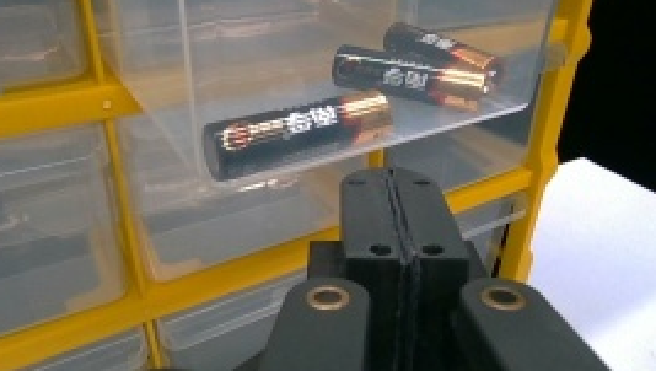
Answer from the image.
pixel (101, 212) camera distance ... 20.5 cm
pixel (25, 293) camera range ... 20.3 cm
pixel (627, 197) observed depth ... 55.4 cm
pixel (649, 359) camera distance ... 36.2 cm
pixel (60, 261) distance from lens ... 20.5 cm
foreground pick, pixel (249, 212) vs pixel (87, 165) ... pixel (87, 165)
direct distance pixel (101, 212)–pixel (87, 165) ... 2.1 cm
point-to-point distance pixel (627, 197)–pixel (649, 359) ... 23.8 cm
